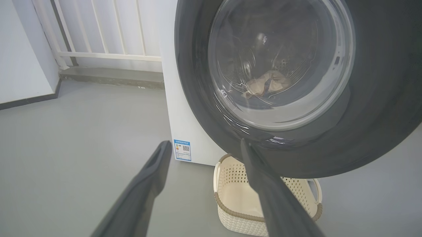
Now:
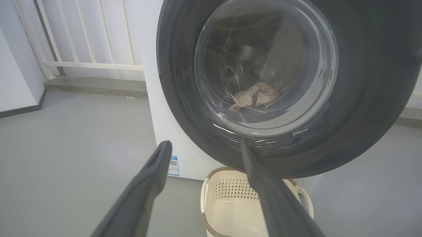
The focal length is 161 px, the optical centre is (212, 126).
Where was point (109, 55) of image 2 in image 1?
[121, 45]
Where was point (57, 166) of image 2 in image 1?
[76, 150]
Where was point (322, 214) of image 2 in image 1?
[330, 201]
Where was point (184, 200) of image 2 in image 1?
[196, 184]
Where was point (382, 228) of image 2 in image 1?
[389, 216]
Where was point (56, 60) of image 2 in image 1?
[69, 50]
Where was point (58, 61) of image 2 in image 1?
[72, 51]
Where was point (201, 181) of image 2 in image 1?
[213, 166]
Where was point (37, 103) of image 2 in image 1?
[53, 92]
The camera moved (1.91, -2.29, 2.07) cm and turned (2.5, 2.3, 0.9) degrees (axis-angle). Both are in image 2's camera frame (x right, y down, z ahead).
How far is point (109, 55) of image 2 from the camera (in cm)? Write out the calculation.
Match in image 1: (121, 45)
Lens distortion: small
Corrected for the turn = (121, 45) rotated by (-2.5, -2.3, -0.9) degrees = (113, 53)
Parallax in x = 113 - 109 = 4 px, too small to triangulate
Estimated depth: about 123.6 cm
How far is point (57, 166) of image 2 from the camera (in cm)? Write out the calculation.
Match in image 1: (76, 150)
Lens distortion: too large to triangulate
Estimated depth: about 70.4 cm
